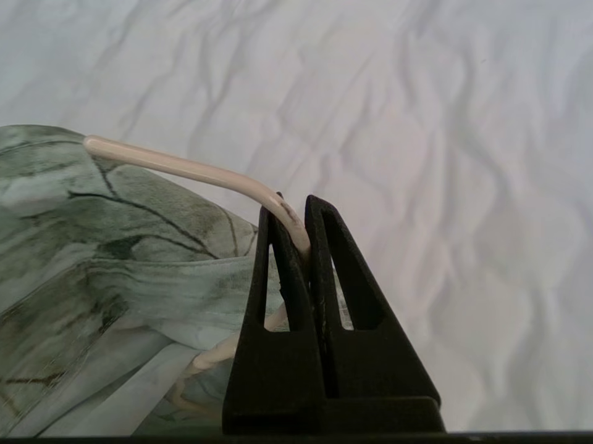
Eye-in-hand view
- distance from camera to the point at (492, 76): 30.1 centimetres
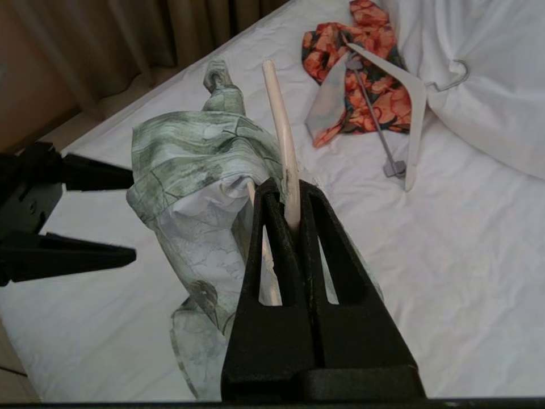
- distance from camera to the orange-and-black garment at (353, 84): 94.3 centimetres
